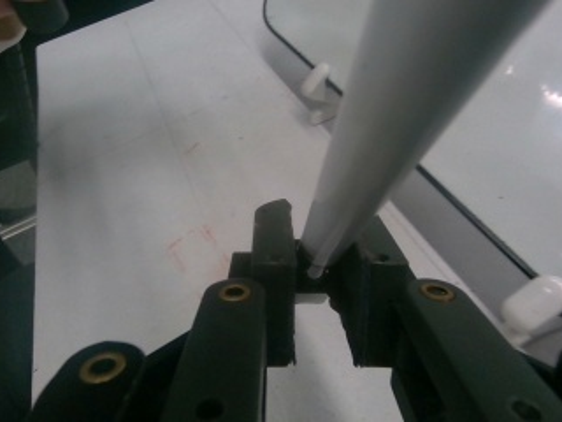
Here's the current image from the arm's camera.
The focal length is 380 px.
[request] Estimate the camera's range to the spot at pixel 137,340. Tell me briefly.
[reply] The spot at pixel 137,340 sits about 0.190 m away.
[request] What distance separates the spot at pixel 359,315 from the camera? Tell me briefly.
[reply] The spot at pixel 359,315 sits about 0.078 m away.
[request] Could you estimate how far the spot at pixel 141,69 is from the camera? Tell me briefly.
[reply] The camera is 0.356 m from the spot at pixel 141,69.
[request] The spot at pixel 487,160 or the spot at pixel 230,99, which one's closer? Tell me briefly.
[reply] The spot at pixel 487,160, it seems.
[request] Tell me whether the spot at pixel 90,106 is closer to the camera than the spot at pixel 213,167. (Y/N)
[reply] N
